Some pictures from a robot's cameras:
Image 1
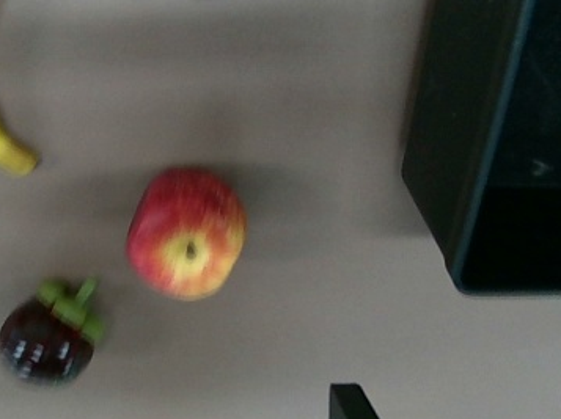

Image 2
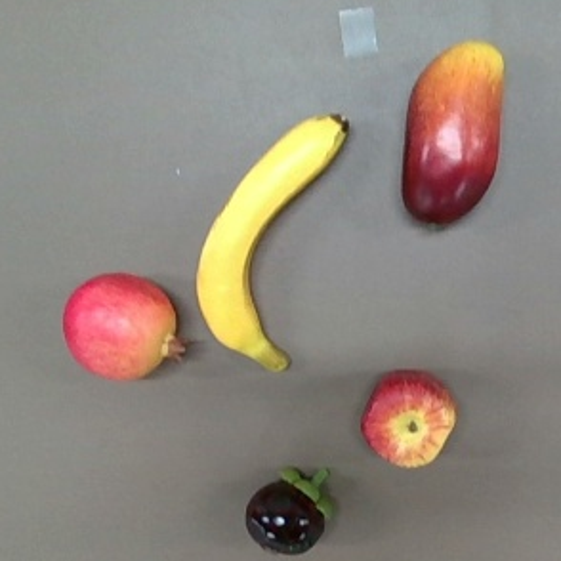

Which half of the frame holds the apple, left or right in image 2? right
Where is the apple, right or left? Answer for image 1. left
